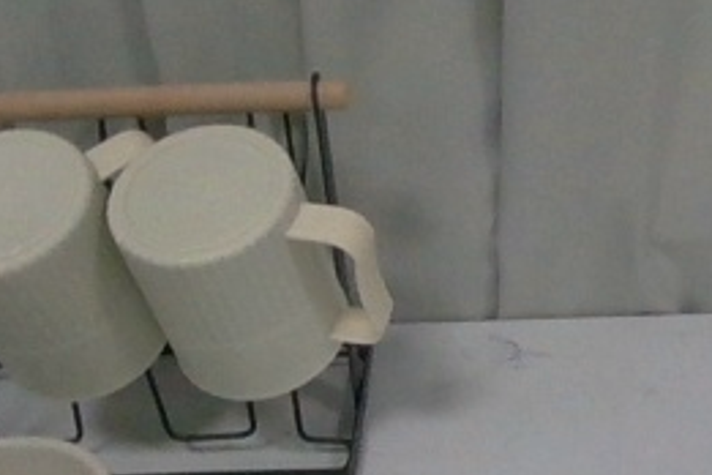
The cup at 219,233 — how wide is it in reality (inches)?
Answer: approximately 3 in
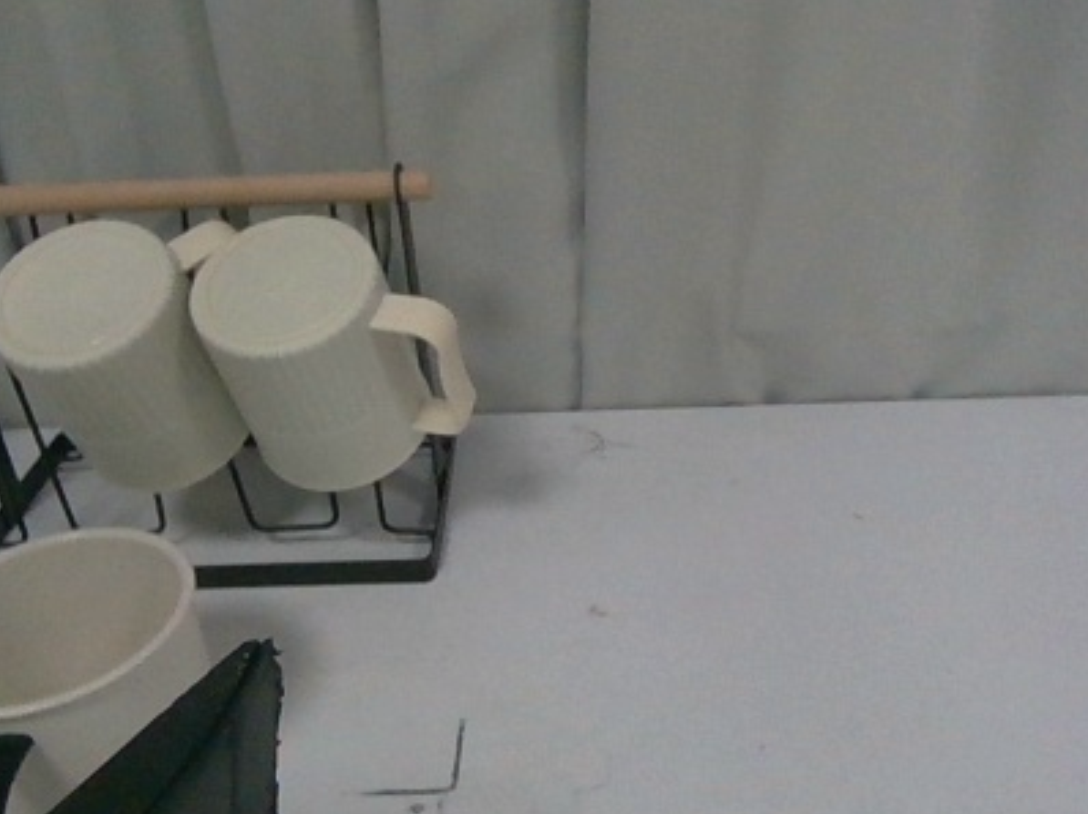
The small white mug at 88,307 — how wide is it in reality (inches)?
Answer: approximately 3 in
